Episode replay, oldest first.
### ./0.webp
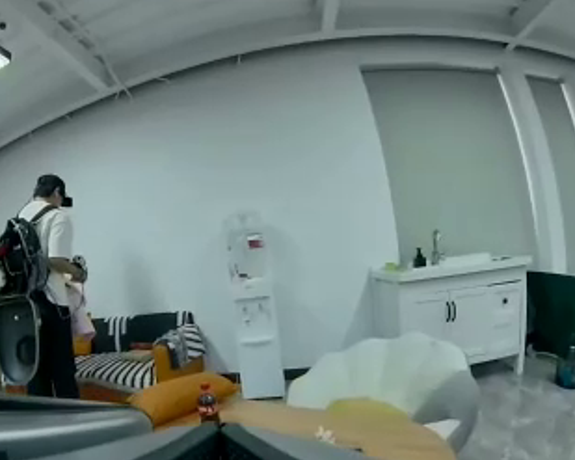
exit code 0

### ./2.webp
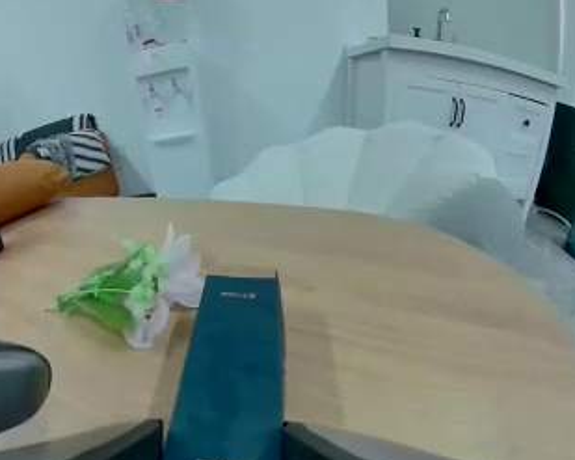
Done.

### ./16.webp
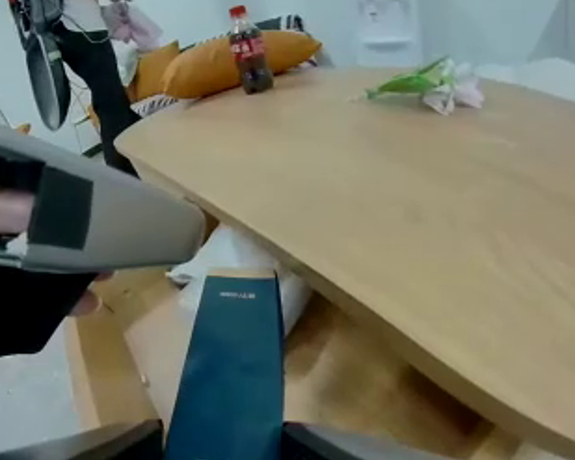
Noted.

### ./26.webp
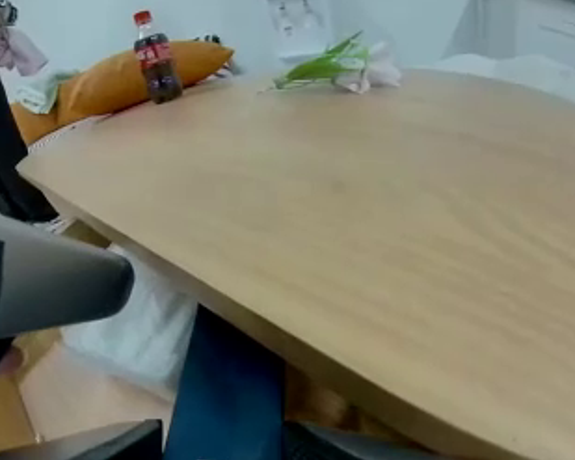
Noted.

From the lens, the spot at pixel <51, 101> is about 165 centimetres away.
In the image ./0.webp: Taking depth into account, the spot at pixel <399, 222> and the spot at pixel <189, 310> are 177 centimetres apart.
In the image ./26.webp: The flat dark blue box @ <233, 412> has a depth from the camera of 9 centimetres.
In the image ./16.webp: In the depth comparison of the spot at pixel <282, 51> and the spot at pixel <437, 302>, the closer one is the spot at pixel <437, 302>.
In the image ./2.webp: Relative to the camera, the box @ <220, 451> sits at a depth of 8 centimetres.
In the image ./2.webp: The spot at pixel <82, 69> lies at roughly 123 centimetres from the camera.
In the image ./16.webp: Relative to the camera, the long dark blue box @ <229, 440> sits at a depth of 8 centimetres.
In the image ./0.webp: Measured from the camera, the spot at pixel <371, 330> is 203 centimetres away.
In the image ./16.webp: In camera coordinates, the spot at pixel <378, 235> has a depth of 15 centimetres.
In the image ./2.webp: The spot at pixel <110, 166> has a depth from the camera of 137 centimetres.
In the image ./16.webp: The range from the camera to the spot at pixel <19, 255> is 5 centimetres.
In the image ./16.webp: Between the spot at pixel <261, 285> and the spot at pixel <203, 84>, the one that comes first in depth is the spot at pixel <261, 285>.
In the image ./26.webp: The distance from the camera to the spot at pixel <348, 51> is 26 centimetres.
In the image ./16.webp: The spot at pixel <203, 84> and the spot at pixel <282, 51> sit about 19 centimetres from each other.
